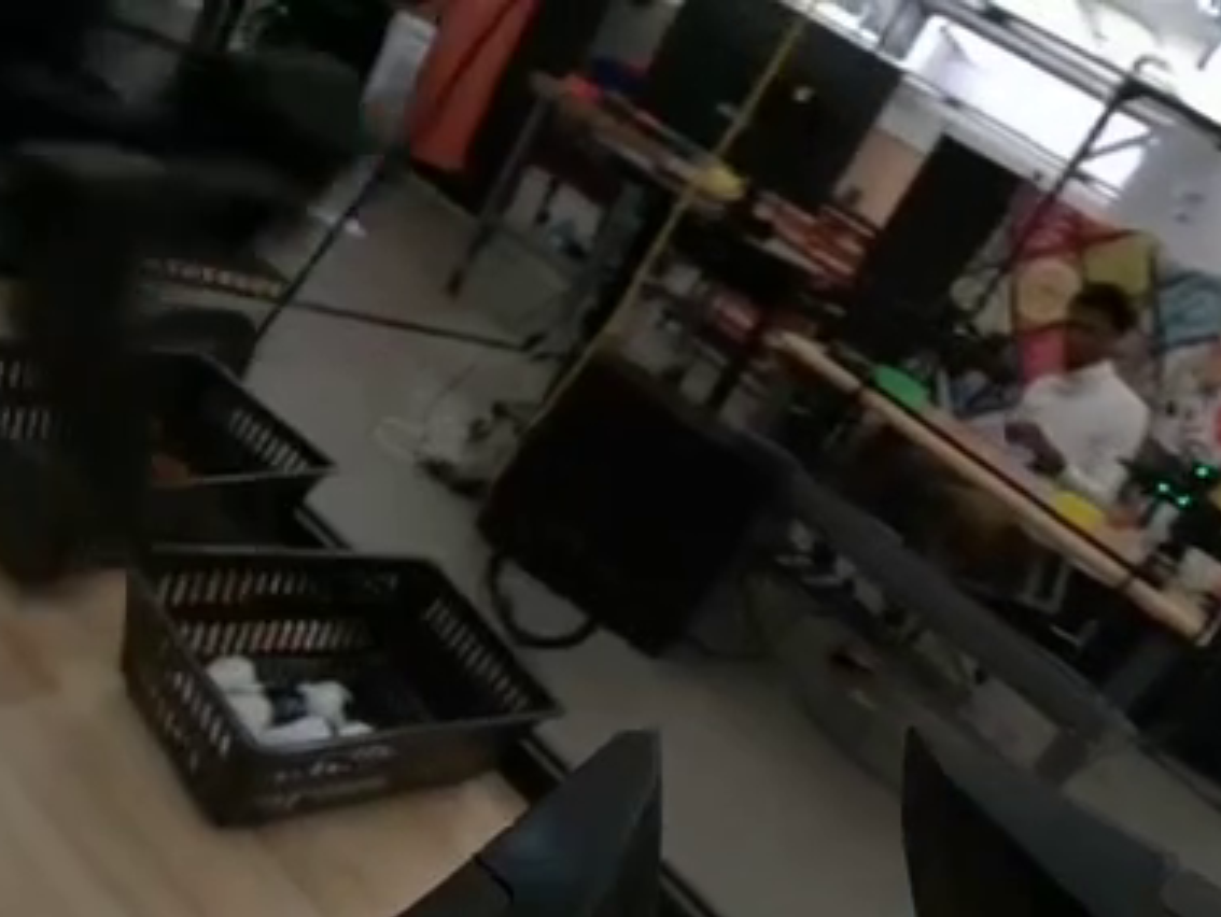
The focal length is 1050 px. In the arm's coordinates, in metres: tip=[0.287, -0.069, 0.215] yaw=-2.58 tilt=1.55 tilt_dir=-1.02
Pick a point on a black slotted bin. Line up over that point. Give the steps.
Black slotted bin: at (363, 624)
Where the gripper would land: below the image
Error right in the image ≈ -0.069 m
Error up in the image ≈ 0.359 m
Image right, in the arm's axes = (cos(yaw), sin(yaw)) = (cos(-2.58), sin(-2.58)) = (-0.846, -0.533)
Image up, in the arm's axes = (-sin(yaw), cos(yaw)) = (0.533, -0.846)
Move = error right × image right + error up × image up = -0.069 × (-0.846, -0.533) + 0.359 × (0.533, -0.846) = (0.250, -0.267) m
Goal = tip + move = (0.287, -0.069) + (0.250, -0.267) = (0.537, -0.336) m
Distance to move = √(0.250² + (-0.267)²) = 0.366 m
Already lined up (within 0.02 m)? 0.366 ≥ 0.02, so no
